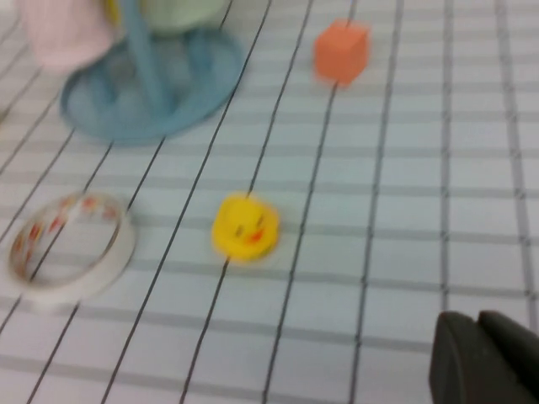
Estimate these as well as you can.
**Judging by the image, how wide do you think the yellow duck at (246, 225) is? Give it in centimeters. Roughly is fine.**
Roughly 5 cm

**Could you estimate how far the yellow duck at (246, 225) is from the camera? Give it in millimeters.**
Roughly 336 mm

